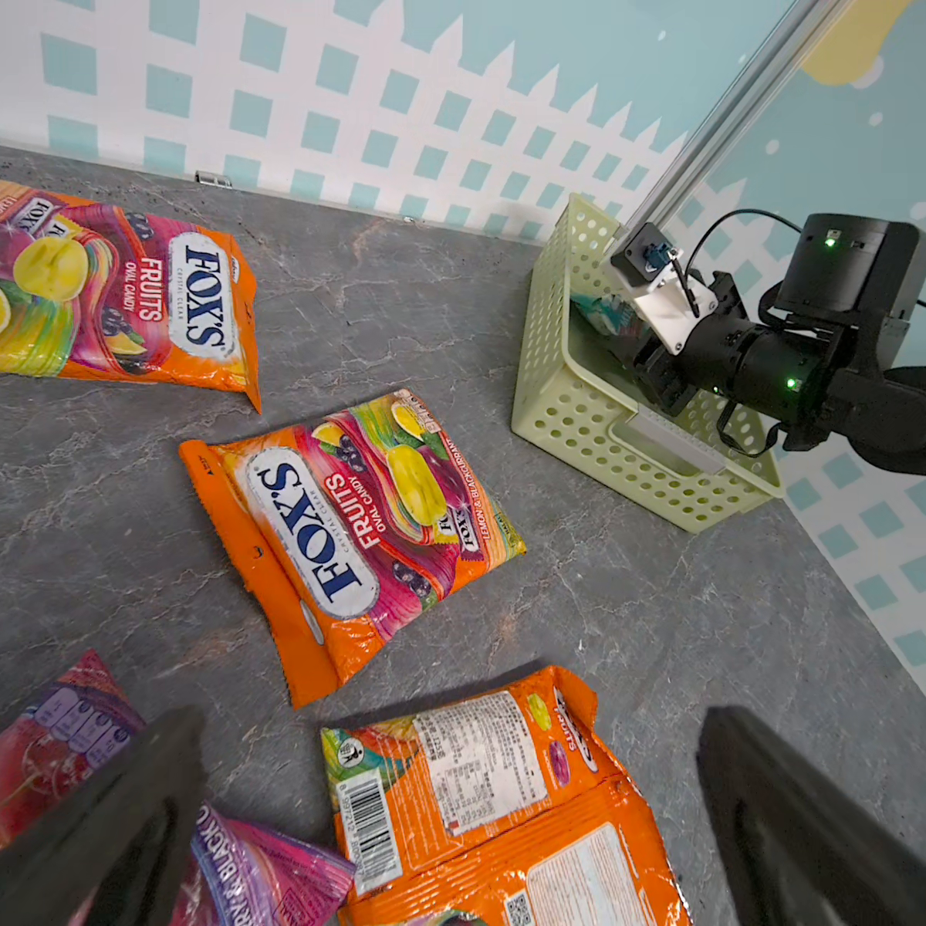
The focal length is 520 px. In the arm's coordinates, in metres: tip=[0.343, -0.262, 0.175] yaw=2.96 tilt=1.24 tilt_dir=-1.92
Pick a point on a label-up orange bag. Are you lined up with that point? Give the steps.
Label-up orange bag: at (500, 802)
Spot straight below the gripper: (275, 842)
Offset right in the picture ≈ 0.098 m
Offset up in the picture ≈ 0.019 m
Picture right, in the arm's axes = (cos(yaw), sin(yaw)) = (cos(2.96), sin(2.96)) = (-0.984, 0.181)
Picture up, in the arm's axes = (-sin(yaw), cos(yaw)) = (-0.181, -0.984)
Move = offset right * picture right + offset up * picture up = 0.098 * (-0.984, 0.181) + 0.019 * (-0.181, -0.984) = (-0.100, -0.001) m
New position = tip + move = (0.343, -0.262) + (-0.100, -0.001) = (0.243, -0.263) m
Distance to move = sqrt((-0.100)^2 + (-0.001)^2) = 0.100 m
Lined up (within 0.02 m)? 0.100 >= 0.02, so no
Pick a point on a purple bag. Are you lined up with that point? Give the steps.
Purple bag: at (2, 785)
Spot straight below the gripper: (275, 842)
Offset right in the picture ≈ -0.088 m
Offset up in the picture ≈ 0.007 m
Picture right, in the arm's axes = (cos(yaw), sin(yaw)) = (cos(2.96), sin(2.96)) = (-0.984, 0.181)
Picture up, in the arm's axes = (-sin(yaw), cos(yaw)) = (-0.181, -0.984)
Move = offset right * picture right + offset up * picture up = -0.088 * (-0.984, 0.181) + 0.007 * (-0.181, -0.984) = (0.085, -0.023) m
New position = tip + move = (0.343, -0.262) + (0.085, -0.023) = (0.428, -0.285) m
Distance to move = sqrt(0.085^2 + (-0.023)^2) = 0.088 m
Lined up (within 0.02 m)? 0.088 >= 0.02, so no
